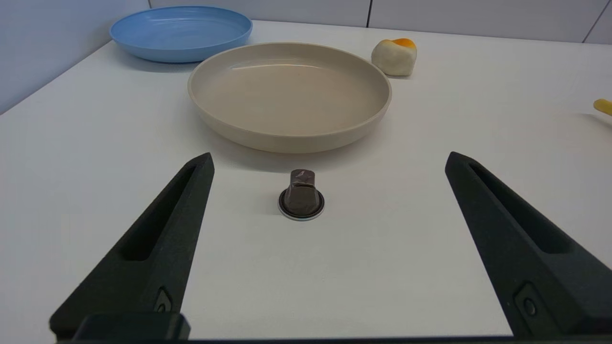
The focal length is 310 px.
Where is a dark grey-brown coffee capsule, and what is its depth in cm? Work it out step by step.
Pixel: (301, 196)
Edge pixels: (292, 219), (314, 175)
Span in the image = sqrt((314 - 292)^2 + (219 - 175)^2) = 49 px
Real span: about 3.8 cm
Distance from the camera = focal length * real span / span in the image = 310 * 3.8 / 49 = 24.0 cm
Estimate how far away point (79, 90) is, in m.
0.36
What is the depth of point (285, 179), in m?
0.26
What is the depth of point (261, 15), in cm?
57.0
